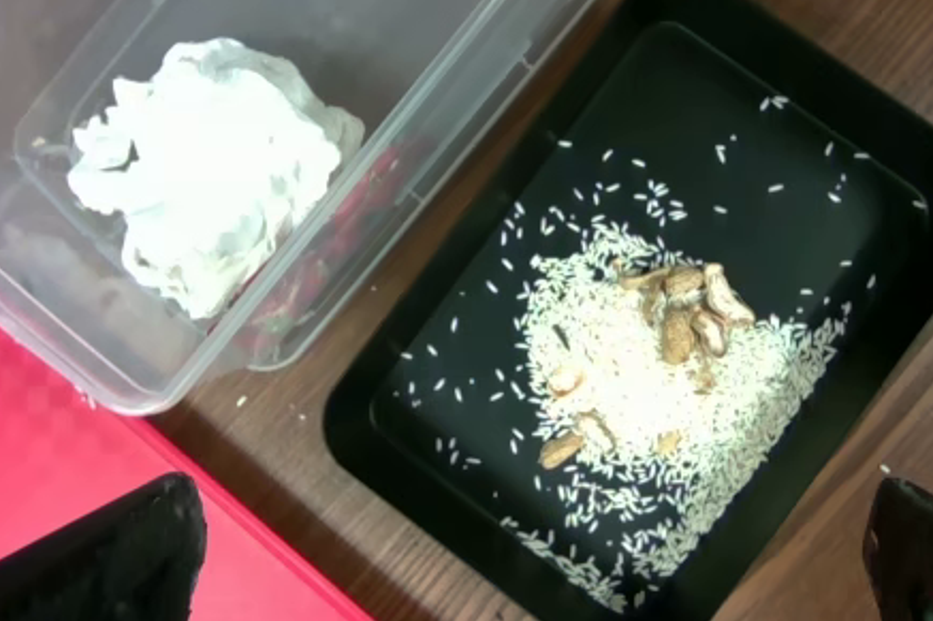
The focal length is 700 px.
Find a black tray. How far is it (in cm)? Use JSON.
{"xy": [694, 56], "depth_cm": 33.6}
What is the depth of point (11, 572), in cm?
6.5
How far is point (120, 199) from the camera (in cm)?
32.3
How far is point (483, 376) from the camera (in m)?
0.334
